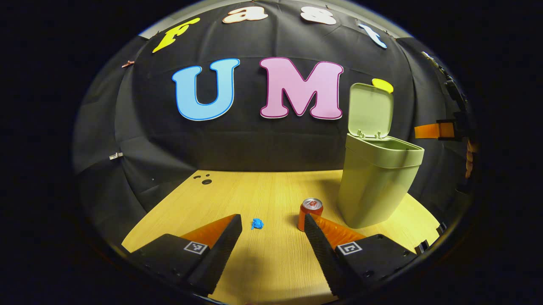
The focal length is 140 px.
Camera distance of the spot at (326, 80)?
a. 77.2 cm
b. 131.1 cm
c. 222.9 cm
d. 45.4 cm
d
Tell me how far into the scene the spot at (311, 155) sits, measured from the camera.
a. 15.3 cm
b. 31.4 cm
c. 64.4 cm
c
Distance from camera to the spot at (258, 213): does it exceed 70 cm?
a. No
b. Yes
a
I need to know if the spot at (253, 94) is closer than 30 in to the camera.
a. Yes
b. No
a
